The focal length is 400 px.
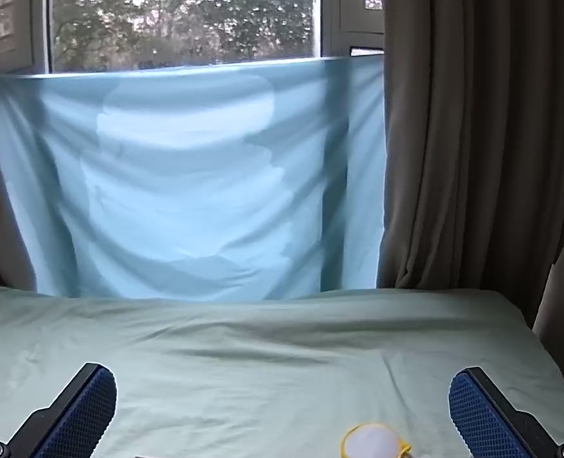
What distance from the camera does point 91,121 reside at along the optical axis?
35.95 inches

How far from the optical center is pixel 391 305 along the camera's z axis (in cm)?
92.1

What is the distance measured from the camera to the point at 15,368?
29.91 inches

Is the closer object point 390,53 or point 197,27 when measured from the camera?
point 390,53

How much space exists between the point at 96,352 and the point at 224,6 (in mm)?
922

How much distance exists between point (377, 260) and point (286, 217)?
0.27 metres

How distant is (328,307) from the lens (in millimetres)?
921

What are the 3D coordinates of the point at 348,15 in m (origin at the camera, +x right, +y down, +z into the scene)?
(0.164, -0.540, 0.872)

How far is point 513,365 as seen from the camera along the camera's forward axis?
78.0 cm

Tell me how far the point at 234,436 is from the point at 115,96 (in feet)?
2.76

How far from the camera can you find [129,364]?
81.6cm

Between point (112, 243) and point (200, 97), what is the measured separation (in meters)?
0.47

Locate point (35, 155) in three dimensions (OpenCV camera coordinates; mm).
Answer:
(-689, -224, 934)

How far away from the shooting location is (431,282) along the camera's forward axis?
2.991 ft

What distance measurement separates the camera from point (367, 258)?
104.4cm

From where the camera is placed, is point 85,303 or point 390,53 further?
point 85,303

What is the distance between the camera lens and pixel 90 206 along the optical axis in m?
0.98

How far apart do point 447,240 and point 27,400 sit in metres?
1.04

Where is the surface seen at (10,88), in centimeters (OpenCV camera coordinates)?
(-75.6, -41.8, 86.2)

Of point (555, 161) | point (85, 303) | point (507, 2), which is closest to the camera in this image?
point (507, 2)

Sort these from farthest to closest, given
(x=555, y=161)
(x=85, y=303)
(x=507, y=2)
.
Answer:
(x=85, y=303) → (x=555, y=161) → (x=507, y=2)

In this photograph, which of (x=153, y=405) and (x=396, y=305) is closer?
(x=153, y=405)

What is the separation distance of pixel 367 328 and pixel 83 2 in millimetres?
1123
